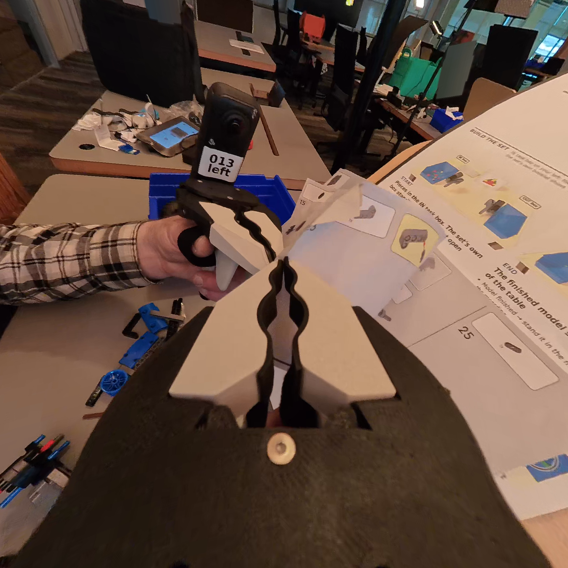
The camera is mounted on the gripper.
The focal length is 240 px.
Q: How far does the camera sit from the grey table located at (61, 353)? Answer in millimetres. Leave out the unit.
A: 344
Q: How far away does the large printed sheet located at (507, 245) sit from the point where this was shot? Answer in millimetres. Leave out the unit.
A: 195
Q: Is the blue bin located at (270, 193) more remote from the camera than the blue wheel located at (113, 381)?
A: yes
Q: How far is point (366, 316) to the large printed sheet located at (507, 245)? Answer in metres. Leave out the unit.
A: 0.189
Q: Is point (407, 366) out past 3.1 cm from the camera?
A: yes
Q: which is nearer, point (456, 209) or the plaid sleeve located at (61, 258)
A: point (456, 209)
